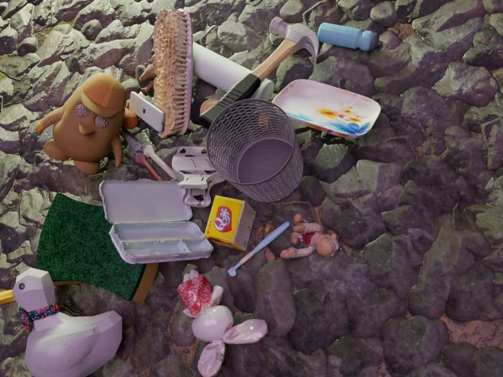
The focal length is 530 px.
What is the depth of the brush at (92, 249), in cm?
111.3
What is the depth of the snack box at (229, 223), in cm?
102.4
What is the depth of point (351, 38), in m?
1.070
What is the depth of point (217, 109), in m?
1.081
